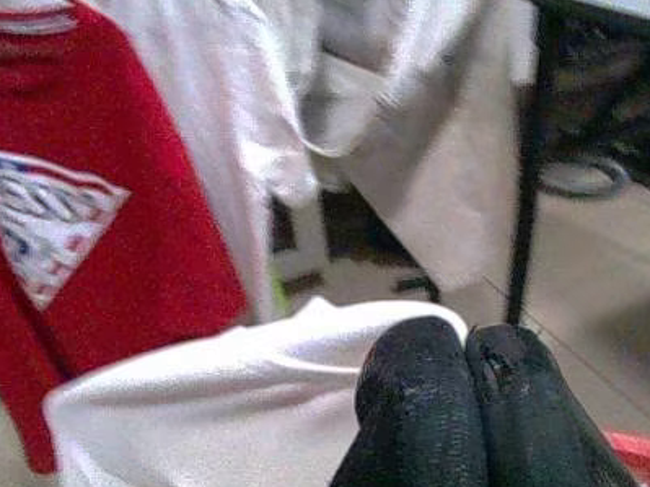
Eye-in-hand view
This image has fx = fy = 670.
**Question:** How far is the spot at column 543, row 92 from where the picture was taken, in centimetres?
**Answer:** 81.8 centimetres

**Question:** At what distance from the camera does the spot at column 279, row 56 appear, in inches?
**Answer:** 23.7 inches

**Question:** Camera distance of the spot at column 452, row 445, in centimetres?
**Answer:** 6.3 centimetres

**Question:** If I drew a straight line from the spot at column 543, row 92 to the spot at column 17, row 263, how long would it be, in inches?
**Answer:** 24.6 inches

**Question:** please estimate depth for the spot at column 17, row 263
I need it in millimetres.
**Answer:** 708 millimetres

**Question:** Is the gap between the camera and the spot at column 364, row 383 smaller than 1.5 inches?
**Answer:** No

